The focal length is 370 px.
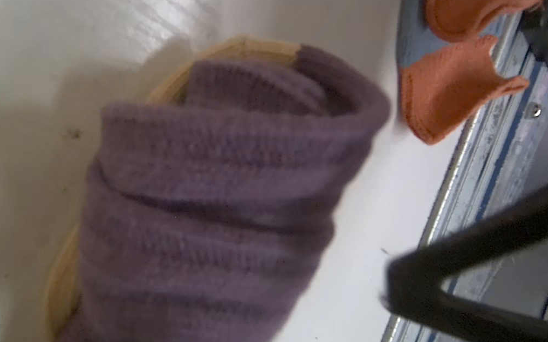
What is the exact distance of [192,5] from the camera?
0.096 m

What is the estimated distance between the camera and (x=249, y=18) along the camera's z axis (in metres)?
0.111

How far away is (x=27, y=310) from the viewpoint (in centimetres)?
8.4

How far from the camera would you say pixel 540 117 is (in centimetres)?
33.4

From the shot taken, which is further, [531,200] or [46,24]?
[531,200]

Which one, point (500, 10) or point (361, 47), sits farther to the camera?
point (500, 10)

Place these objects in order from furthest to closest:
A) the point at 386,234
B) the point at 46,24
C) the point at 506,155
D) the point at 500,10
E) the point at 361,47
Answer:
the point at 506,155
the point at 386,234
the point at 500,10
the point at 361,47
the point at 46,24

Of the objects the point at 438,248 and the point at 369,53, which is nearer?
the point at 438,248

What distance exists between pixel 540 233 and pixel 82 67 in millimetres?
130

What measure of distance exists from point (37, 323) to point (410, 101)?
0.172m

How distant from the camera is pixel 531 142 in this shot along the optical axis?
33.6 centimetres

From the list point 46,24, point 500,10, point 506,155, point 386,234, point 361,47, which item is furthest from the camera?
point 506,155

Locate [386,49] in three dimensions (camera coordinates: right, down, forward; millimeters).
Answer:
(45, -49, 170)

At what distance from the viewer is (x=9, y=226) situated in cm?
7.6

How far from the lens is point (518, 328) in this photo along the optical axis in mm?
123

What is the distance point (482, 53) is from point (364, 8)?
0.345 ft

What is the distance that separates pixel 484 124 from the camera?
0.267 meters

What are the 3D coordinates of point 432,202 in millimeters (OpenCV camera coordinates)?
(90, 17, 248)

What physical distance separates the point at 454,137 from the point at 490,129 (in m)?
0.046

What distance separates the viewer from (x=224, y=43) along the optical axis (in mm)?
107

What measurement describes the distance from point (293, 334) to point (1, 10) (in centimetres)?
16.4

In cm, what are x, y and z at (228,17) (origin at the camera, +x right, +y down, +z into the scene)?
(-1.4, -4.2, 10.6)

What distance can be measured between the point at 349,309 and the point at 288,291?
0.145 m
